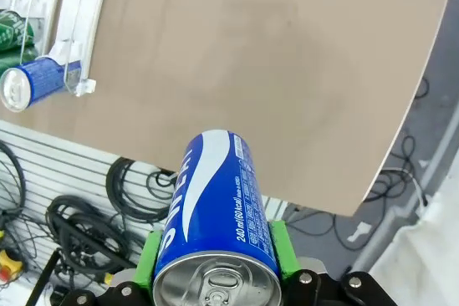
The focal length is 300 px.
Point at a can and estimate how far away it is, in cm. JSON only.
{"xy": [217, 272], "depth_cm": 10.4}
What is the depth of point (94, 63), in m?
0.40
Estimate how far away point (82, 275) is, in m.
0.75
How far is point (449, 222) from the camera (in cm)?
131.5
